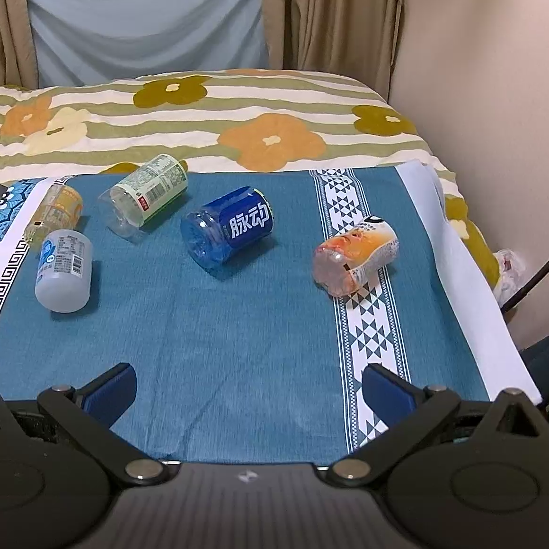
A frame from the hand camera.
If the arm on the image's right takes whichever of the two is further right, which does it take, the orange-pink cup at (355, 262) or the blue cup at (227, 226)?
the orange-pink cup

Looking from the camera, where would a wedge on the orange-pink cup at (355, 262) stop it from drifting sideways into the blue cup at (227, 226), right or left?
left

